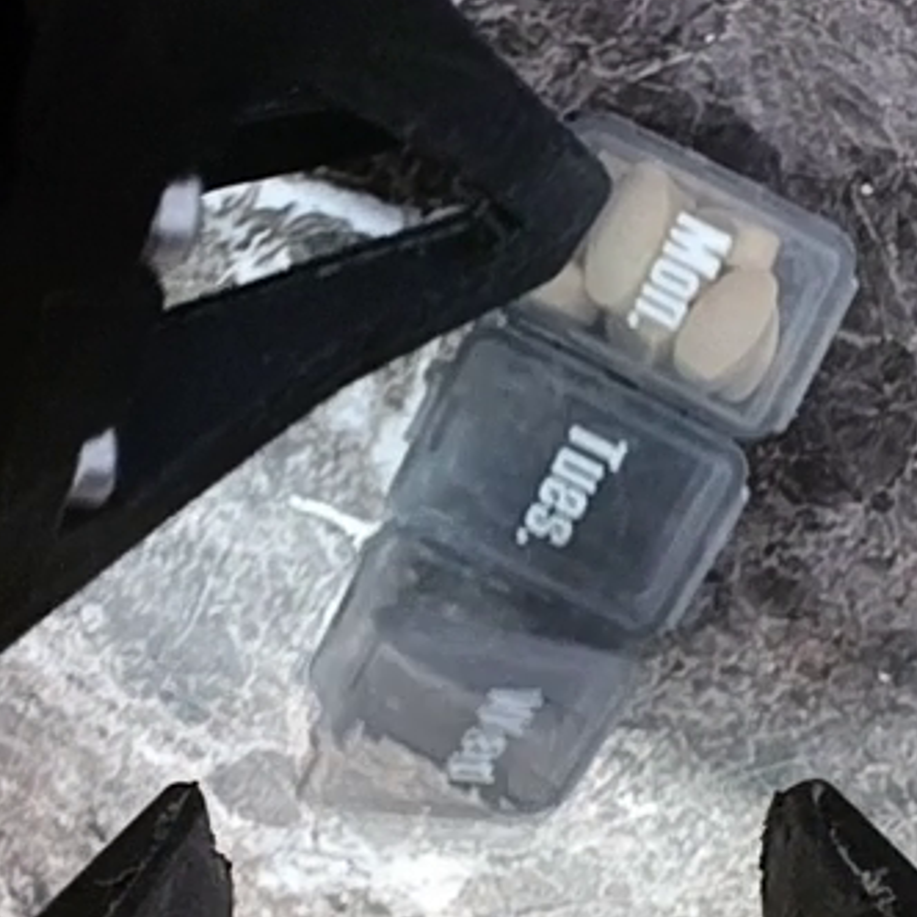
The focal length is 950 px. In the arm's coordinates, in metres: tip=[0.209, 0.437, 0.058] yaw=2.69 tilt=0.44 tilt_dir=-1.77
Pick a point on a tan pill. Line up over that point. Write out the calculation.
Tan pill: at (730, 319)
Where the gripper would land: (518, 746)
Gap right in the image ≈ 0.025 m
Gap up in the image ≈ 0.056 m
Image right, in the arm's axes = (cos(yaw), sin(yaw)) = (cos(2.69), sin(2.69)) = (-0.900, 0.436)
Image up, in the arm's axes = (-sin(yaw), cos(yaw)) = (-0.436, -0.900)
Move = gap right * image right + gap up * image up = 0.025 * (-0.900, 0.436) + 0.056 * (-0.436, -0.900) = (-0.047, -0.040) m
Target = tip + move = (0.209, 0.437) + (-0.047, -0.040) = (0.162, 0.397) m
Distance to move = sqrt((-0.047)^2 + (-0.040)^2) = 0.062 m
Lined up before moving (within 0.02 m)? 0.062 >= 0.02, so no
